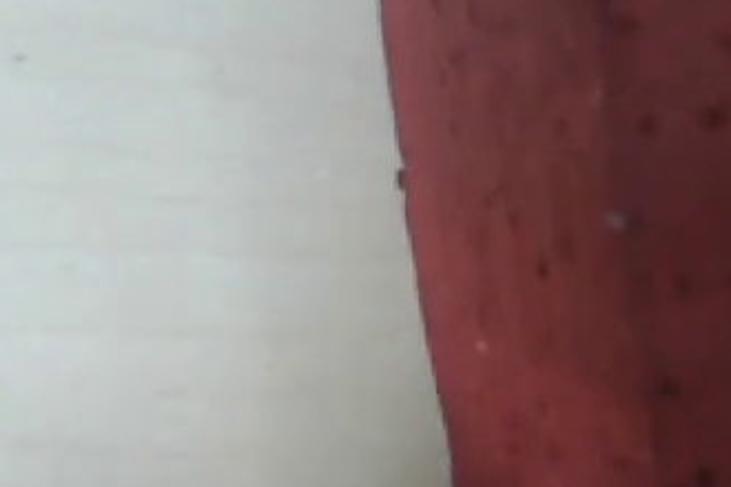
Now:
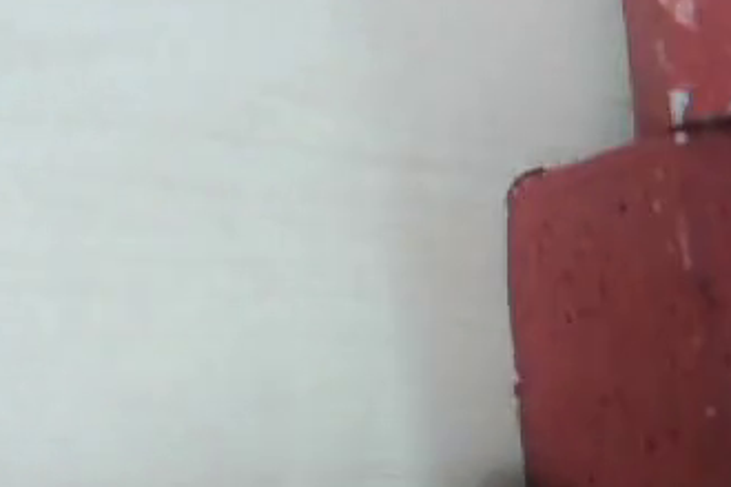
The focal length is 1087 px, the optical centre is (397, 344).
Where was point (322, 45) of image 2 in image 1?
out of view
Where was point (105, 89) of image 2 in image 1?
out of view
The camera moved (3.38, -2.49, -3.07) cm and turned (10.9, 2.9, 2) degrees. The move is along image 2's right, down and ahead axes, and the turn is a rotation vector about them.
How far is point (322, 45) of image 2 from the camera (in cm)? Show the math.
In image 1: out of view, so can't triangulate
Depth ≈ 16.0 cm
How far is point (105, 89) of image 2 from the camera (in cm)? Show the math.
In image 1: out of view, so can't triangulate
Depth ≈ 15.0 cm
